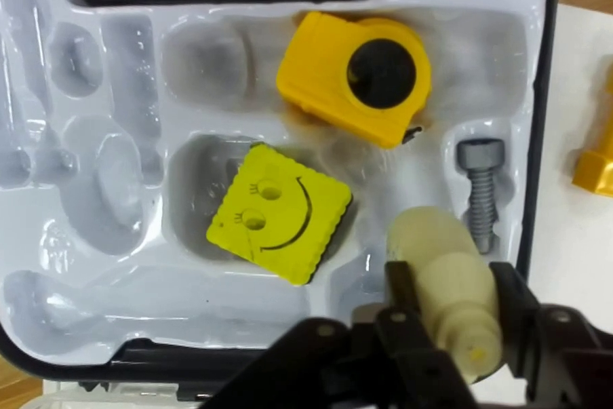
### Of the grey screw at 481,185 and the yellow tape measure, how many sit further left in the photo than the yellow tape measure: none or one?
None.

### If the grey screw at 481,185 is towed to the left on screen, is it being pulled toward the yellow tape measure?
Yes.

